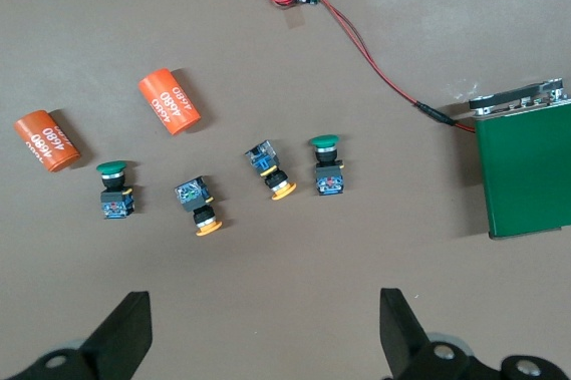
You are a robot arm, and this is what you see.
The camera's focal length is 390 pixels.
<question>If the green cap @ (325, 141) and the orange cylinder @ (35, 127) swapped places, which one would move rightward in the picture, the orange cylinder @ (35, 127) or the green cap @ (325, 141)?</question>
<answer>the orange cylinder</answer>
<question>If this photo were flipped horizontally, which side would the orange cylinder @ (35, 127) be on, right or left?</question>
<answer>right</answer>
